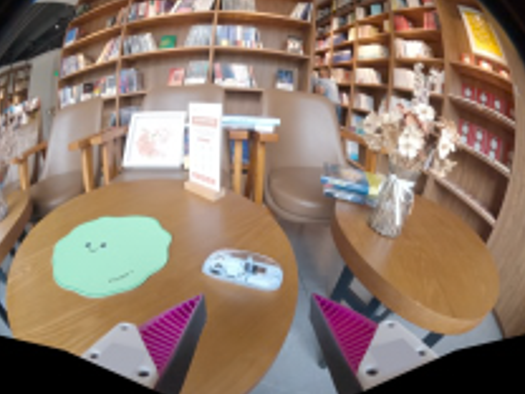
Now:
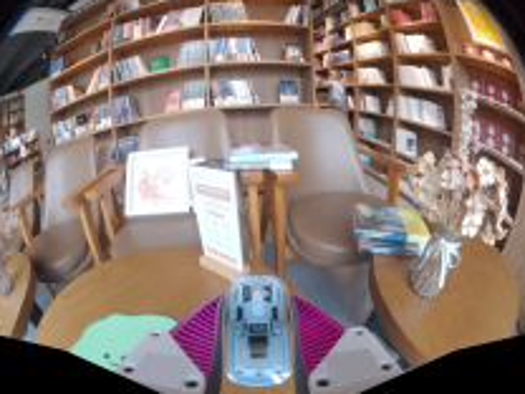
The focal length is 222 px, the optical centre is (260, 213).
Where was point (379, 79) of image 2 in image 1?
[375, 79]
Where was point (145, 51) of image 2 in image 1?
[156, 30]
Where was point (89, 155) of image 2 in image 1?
[96, 113]
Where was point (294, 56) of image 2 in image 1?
[294, 49]
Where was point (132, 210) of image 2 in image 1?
[129, 161]
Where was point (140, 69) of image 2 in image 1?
[149, 45]
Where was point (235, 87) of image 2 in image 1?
[236, 70]
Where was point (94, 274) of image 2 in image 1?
[90, 194]
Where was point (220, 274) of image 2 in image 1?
[200, 194]
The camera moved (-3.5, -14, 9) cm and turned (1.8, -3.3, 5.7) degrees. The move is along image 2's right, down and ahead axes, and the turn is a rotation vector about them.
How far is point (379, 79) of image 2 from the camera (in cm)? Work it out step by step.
In image 1: (375, 79)
Lens distortion: too large to triangulate
Depth ≈ 192.8 cm
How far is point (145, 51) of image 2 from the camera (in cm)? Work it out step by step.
In image 1: (156, 30)
Lens distortion: too large to triangulate
Depth ≈ 140.0 cm
